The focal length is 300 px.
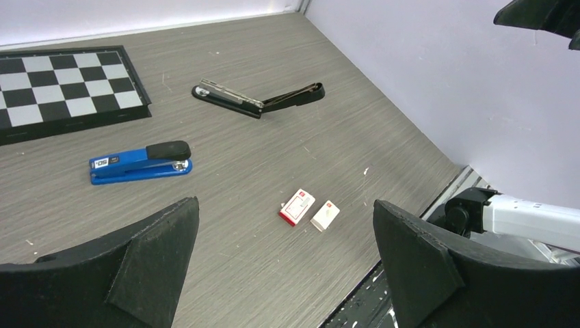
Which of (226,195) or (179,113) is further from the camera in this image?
(179,113)

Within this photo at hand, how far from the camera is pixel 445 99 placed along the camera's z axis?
2.584 ft

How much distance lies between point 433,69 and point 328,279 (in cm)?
61.3

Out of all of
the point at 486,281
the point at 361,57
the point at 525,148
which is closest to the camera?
the point at 486,281

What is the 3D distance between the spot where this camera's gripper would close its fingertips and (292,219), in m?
0.381

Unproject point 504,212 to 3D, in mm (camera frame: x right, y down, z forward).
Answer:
(354, 76, 482)

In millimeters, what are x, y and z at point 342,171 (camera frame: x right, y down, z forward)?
(115, 11, 647)

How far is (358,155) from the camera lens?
2.270 ft

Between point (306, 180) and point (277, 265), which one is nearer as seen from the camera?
point (277, 265)

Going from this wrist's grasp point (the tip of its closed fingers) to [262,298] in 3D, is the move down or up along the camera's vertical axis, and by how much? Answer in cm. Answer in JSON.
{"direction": "down", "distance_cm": 18.4}

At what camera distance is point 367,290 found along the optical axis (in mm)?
514

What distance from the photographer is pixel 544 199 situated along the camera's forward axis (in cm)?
72.8

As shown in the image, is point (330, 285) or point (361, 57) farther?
point (361, 57)

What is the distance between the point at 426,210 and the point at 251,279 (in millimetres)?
442

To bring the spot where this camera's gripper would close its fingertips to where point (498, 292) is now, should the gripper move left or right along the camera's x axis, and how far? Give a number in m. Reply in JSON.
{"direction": "right", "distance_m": 0.044}

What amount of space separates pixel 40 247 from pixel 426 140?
2.798 ft

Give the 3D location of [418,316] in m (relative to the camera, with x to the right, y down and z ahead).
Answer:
(0.042, 0.049, 0.096)

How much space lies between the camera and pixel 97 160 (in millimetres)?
436

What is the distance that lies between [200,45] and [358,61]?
0.473 metres

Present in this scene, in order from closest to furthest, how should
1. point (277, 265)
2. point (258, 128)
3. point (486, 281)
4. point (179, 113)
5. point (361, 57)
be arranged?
point (486, 281), point (277, 265), point (179, 113), point (258, 128), point (361, 57)

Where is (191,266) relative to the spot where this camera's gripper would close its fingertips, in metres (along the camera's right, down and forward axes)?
(-0.143, 0.131, 0.288)

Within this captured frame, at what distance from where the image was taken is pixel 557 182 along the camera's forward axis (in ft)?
2.274

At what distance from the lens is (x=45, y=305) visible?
56mm

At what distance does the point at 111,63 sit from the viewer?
1.774ft

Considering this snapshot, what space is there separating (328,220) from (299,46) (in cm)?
54.3

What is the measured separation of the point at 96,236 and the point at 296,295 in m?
0.308

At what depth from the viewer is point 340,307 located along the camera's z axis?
487mm
